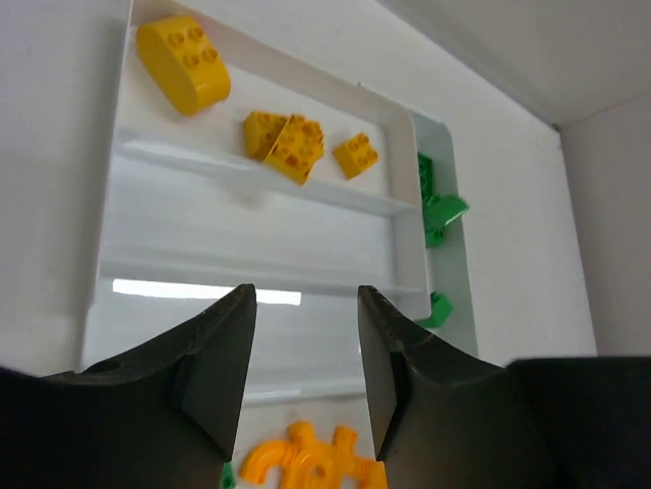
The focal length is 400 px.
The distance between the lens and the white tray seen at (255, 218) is 12 in.
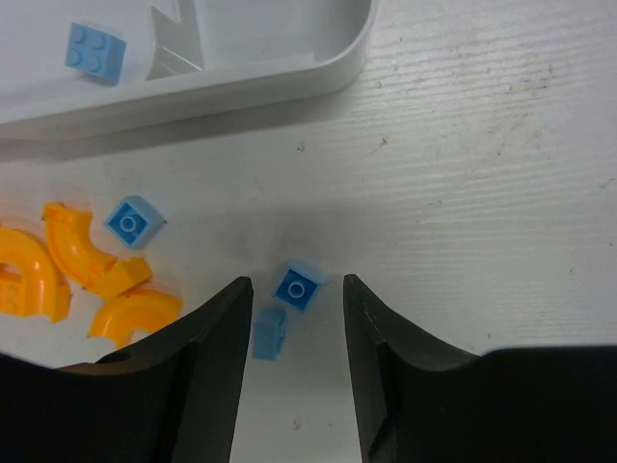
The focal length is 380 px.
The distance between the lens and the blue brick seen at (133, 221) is 6 in.
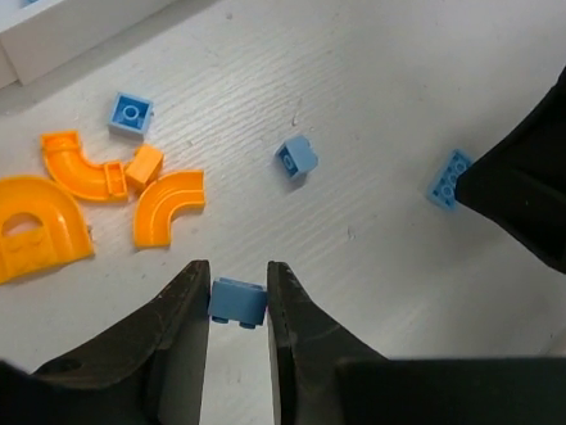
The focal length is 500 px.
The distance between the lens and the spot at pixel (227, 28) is 10 in.
